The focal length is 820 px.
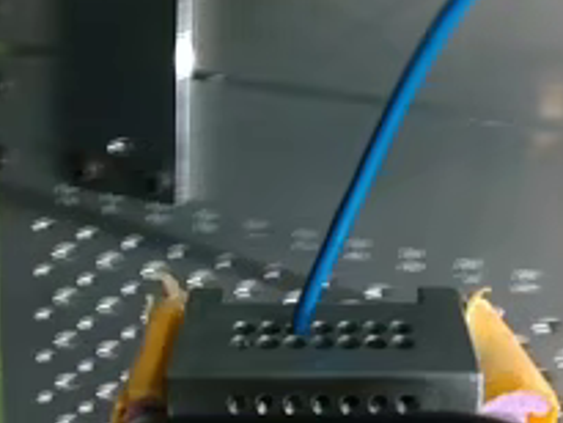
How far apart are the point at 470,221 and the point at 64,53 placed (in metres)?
0.162

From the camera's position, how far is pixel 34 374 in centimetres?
36.5

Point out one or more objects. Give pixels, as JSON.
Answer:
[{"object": "connector", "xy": [322, 355]}, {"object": "blue cable", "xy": [405, 97]}]

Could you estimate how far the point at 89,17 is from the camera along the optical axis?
1.000 feet

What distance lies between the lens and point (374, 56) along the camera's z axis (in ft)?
0.914

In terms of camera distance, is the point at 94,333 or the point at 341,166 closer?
the point at 341,166

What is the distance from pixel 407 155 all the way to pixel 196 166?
3.16 inches

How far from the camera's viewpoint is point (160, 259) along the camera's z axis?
1.077 feet

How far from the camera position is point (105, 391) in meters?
0.355

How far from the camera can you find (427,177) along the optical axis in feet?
0.935

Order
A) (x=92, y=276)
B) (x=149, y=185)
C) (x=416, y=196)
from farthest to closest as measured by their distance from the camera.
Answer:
(x=92, y=276) → (x=149, y=185) → (x=416, y=196)

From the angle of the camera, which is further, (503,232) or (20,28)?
(20,28)

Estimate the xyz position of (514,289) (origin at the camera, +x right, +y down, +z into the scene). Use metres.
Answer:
(0.081, 0.027, 0.286)

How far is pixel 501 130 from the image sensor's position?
27.2 centimetres

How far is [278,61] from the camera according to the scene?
29.0 cm

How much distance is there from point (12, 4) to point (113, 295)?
4.69 inches

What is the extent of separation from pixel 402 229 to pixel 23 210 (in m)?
0.156

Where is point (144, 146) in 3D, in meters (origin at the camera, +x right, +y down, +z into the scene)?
(-0.051, -0.024, 0.312)
